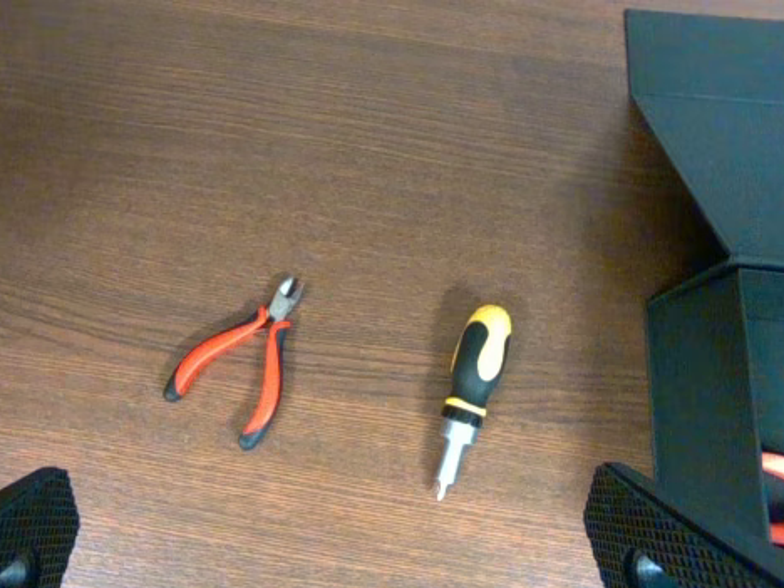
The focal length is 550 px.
Operator: is the screwdriver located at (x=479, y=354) left of the jaws
Robot: no
Operator: Is the orange-and-black pliers located at (x=272, y=312) located on the left relative to the gripper in this image?
Robot: yes
Operator: After a 57 centimetres push forward along its pointing axis, is the end effector still shy of the orange-and-black pliers located at (x=272, y=312)?
Robot: no
Operator: How much does the wrist need to advance for the fingertips to be even with the screwdriver (cm)?
Robot: 20.4
